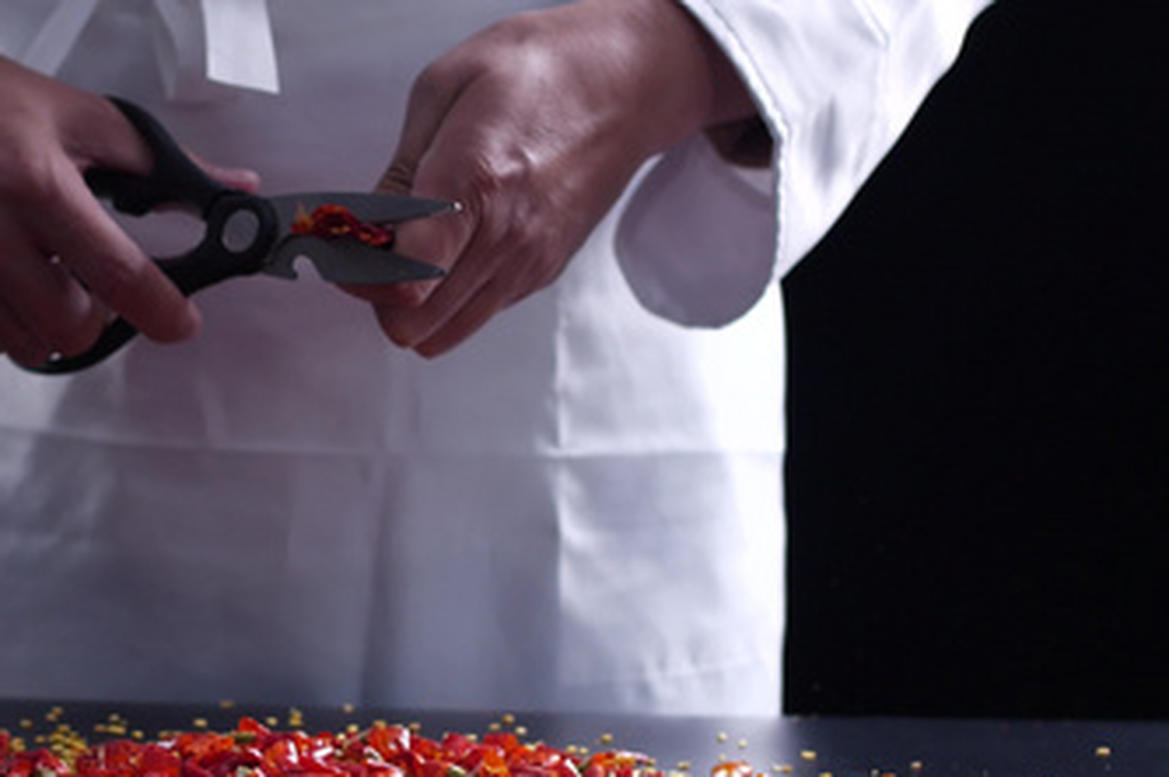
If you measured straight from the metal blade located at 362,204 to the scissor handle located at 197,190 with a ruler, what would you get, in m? Approx. 0.09 m.
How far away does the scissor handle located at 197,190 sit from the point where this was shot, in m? Approx. 1.49 m.
